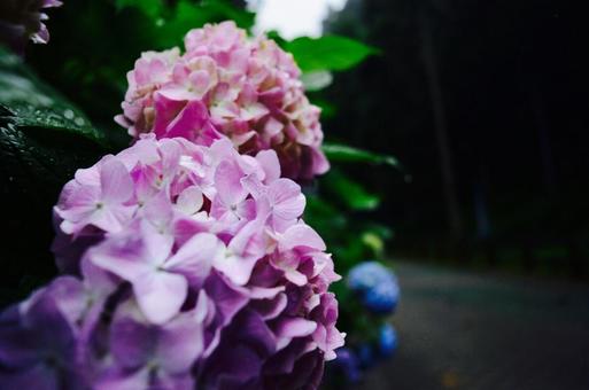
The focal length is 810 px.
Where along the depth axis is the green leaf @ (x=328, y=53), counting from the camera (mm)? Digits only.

603

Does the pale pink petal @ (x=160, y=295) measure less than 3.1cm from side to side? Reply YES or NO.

YES

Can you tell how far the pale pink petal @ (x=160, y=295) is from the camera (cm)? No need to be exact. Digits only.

33

